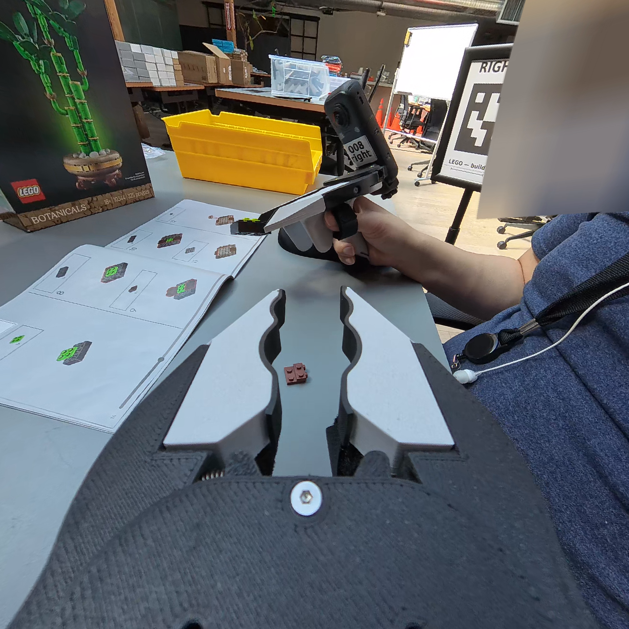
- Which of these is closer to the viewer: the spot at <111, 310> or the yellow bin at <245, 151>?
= spot at <111, 310>
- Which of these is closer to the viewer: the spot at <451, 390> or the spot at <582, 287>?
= spot at <451, 390>
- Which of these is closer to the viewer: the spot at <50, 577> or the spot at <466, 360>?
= spot at <50, 577>
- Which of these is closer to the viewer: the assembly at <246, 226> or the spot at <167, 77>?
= assembly at <246, 226>
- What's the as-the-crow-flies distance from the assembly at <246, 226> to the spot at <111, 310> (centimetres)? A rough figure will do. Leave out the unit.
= 15
